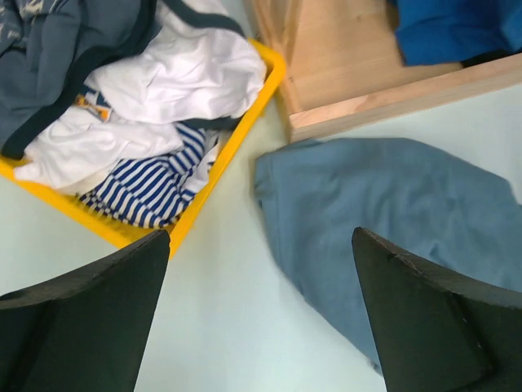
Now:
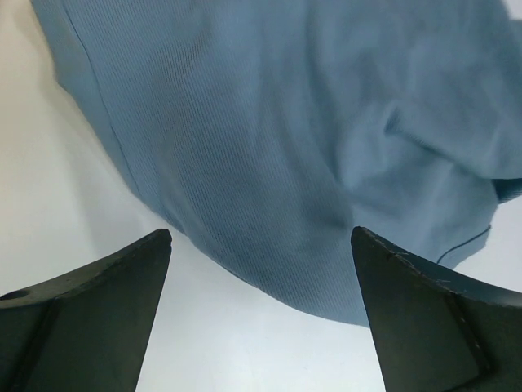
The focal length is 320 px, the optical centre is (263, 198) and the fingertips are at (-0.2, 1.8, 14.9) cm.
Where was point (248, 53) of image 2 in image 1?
[357, 204]
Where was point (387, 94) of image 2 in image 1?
[433, 235]
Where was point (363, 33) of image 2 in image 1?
[423, 201]
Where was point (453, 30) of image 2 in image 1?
[479, 204]
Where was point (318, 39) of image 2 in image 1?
[396, 201]
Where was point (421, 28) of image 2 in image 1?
[458, 202]
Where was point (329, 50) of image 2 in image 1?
[402, 208]
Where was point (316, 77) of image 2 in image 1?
[393, 221]
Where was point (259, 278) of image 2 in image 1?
[344, 328]
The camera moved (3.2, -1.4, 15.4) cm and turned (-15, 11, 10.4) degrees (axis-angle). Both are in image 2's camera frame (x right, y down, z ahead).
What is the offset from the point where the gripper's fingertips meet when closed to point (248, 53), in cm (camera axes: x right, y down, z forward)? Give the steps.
Match in image 1: (357, 204)
Lens distortion: small
With the camera's turn undone = (357, 204) rotated by (15, -11, -10.4) degrees = (287, 108)
Shift in y = 108 - 53 = 55 px
Pixels from centre = 108 - 198 = -90 px
Depth = (focal length * move down - pixels from centre * move ahead) / shift = (320 * (-1.4) - (-90) * 15.4) / 55 = (-448 - (-1386)) / 55 = 938 / 55 = 17.1 cm
Right of the camera = (x - centre x) * depth / focal length = (248 - 263) * 17.1 / 320 = -0.8 cm
Down from the camera = (y - centre y) * depth / focal length = (53 - 198) * 17.1 / 320 = -7.7 cm
Offset = (right, down, depth) - fingertips = (-0.8, -7.7, 17.1) - (-0.2, 1.8, 14.9) = (-0.6, -9.5, 2.2) cm
Is that point where the fingertips would close? no
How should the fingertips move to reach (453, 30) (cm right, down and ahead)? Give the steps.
Match in image 1: (479, 204)
Lens distortion: small
With the camera's turn undone = (479, 204) rotated by (15, -11, -10.4) degrees = (396, 91)
Shift in y = 91 - 30 = 61 px
Pixels from centre = 91 - 198 = -107 px
Depth = (focal length * move down - pixels from centre * move ahead) / shift = (320 * (-1.4) - (-107) * 15.4) / 61 = (-448 - (-1647.8)) / 61 = 1199.8 / 61 = 19.7 cm
Right of the camera ~ 11.8 cm
Down from the camera ~ -10.5 cm
Offset = (right, down, depth) - fingertips = (11.8, -10.5, 19.7) - (-0.2, 1.8, 14.9) = (12.0, -12.3, 4.8) cm
Is that point where the fingertips would close? no
